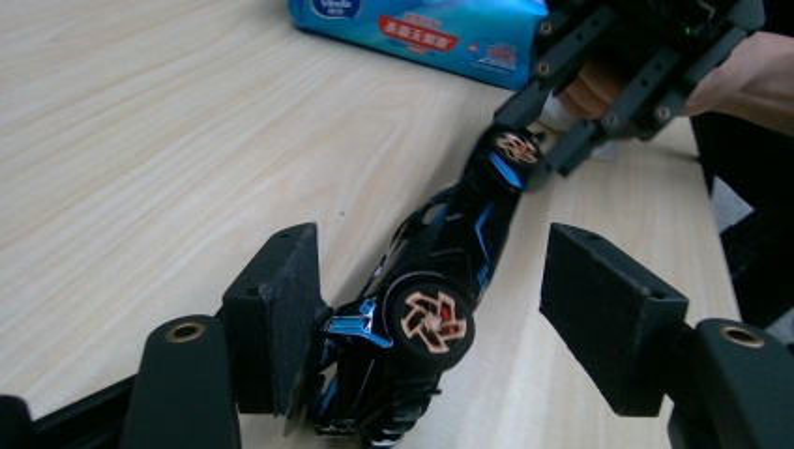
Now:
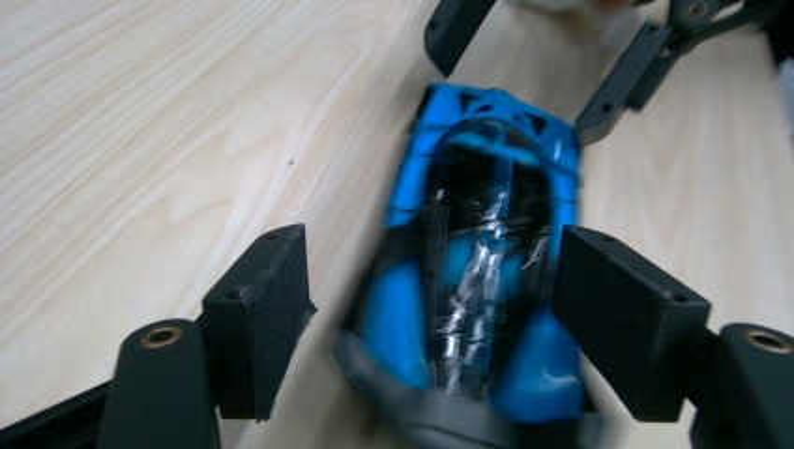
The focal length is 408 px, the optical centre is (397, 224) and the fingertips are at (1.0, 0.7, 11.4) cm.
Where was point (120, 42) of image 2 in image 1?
[195, 87]
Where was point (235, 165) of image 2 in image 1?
[296, 209]
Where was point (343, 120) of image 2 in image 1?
[384, 183]
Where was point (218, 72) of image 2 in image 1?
[280, 126]
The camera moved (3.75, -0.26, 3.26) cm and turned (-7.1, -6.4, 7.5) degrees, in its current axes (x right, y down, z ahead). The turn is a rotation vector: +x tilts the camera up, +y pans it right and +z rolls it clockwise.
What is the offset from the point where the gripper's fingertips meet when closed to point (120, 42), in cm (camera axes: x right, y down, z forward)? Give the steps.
In image 1: (195, 87)
Lens distortion: small
With the camera's turn undone = (195, 87) rotated by (7.1, 6.4, -7.5) degrees = (222, 62)
Disparity in x = 222 - 120 = 102 px
Pixels from centre = 222 - 397 = -175 px
Depth = (focal length · move right - pixels from centre · move ahead) / disparity = (408 · 3.75 - (-175) · 3.26) / 102 = (1530 - (-570.5)) / 102 = 2100.5 / 102 = 20.6 cm
Right of the camera ≈ -14.1 cm
Down from the camera ≈ -9.4 cm
From the fingertips = (right, down, depth) - fingertips = (-14.1, -9.4, 20.6) - (1.0, 0.7, 11.4) = (-15.1, -10.1, 9.2) cm
Would the fingertips close on that exact spot? no
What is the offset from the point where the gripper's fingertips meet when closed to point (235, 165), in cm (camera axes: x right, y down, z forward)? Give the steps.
In image 1: (296, 209)
Lens distortion: small
With the camera's turn undone = (296, 209) rotated by (7.1, 6.4, -7.5) degrees = (338, 169)
Disparity in x = 338 - 235 = 103 px
Pixels from centre = 338 - 397 = -59 px
Depth = (focal length · move right - pixels from centre · move ahead) / disparity = (408 · 3.75 - (-59) · 3.26) / 103 = (1530 - (-192.34)) / 103 = 1722.34 / 103 = 16.7 cm
Right of the camera = (x - centre x) · depth / focal length = (235 - 397) · 16.7 / 408 = -6.6 cm
Down from the camera = (y - centre y) · depth / focal length = (165 - 224) · 16.7 / 408 = -2.4 cm
From the fingertips = (right, down, depth) - fingertips = (-6.6, -2.4, 16.7) - (1.0, 0.7, 11.4) = (-7.6, -3.1, 5.3) cm
Would the fingertips close on that exact spot? no
